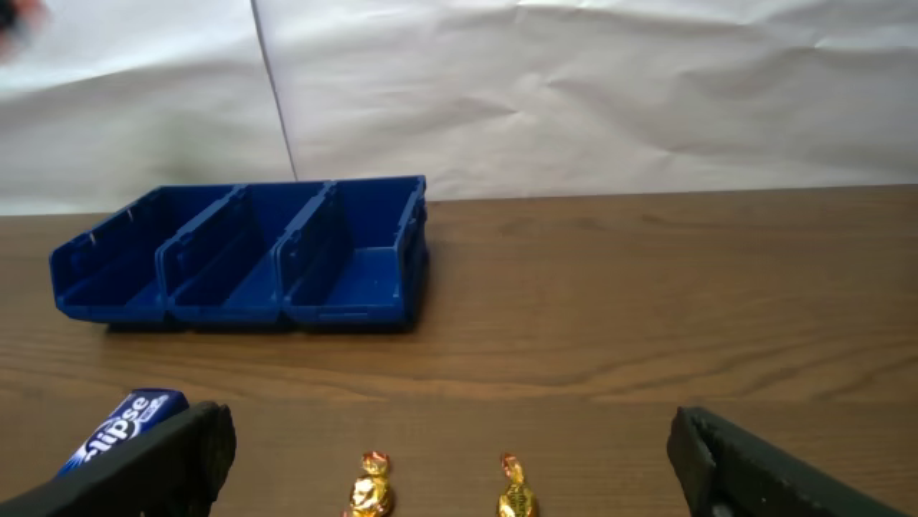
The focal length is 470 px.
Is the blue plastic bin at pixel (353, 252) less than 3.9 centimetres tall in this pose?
no
